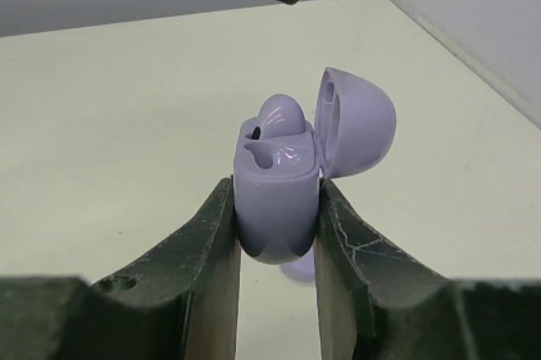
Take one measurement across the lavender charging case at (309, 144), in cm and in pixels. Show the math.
True size ≈ 4.7 cm
Edge pixels: (238, 233), (362, 80)
Size in pixels = √((362 - 238)² + (233 - 80)²) = 197 px
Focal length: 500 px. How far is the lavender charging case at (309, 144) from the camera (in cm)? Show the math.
Distance from the camera = focal length × true size / size in pixels = 500 × 4.7 / 197 = 11.9 cm
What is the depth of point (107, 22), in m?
0.74
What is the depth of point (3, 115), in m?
0.53
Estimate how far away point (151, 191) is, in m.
0.48
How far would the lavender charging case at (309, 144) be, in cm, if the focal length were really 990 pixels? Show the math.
Distance from the camera = focal length × true size / size in pixels = 990 × 4.7 / 197 = 23.6 cm
